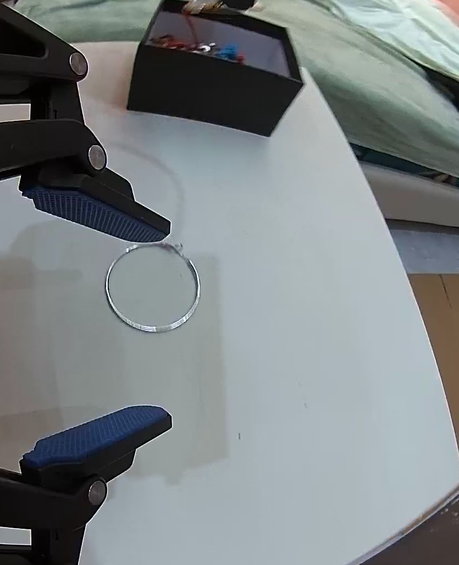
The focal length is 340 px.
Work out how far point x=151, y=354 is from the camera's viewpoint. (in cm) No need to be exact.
Around 16 cm
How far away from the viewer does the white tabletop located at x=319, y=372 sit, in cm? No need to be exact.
Around 19 cm
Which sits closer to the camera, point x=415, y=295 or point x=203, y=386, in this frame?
Point x=203, y=386
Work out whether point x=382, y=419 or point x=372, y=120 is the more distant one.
Point x=372, y=120
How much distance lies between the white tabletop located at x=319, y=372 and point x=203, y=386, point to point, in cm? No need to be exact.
Around 7 cm
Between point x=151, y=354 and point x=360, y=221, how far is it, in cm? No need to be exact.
Around 19 cm
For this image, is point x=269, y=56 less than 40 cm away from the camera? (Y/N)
Y
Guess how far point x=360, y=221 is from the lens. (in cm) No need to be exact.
Around 25 cm
